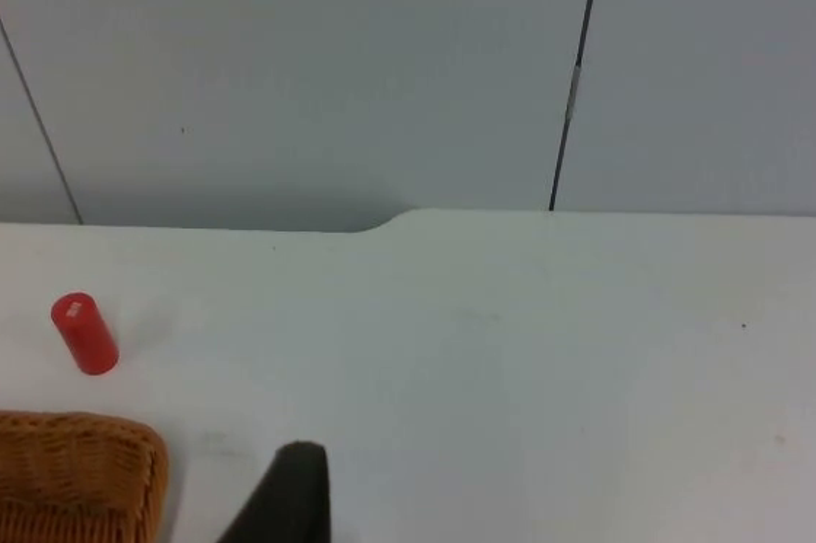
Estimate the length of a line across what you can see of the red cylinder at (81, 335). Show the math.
True span: about 2.6 cm
Edge pixels: (66, 343), (103, 324)
Span in the image = sqrt((103 - 66)^2 + (343 - 324)^2) = 42 px
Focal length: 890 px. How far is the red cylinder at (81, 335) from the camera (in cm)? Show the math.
Distance = focal length * true span / span in the image = 890 * 2.6 / 42 = 55.1 cm
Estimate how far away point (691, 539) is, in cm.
52.6
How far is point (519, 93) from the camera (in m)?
0.62
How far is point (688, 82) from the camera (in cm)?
60.9
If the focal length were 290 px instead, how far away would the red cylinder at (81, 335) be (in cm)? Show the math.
Distance = focal length * true span / span in the image = 290 * 2.6 / 42 = 18.0 cm
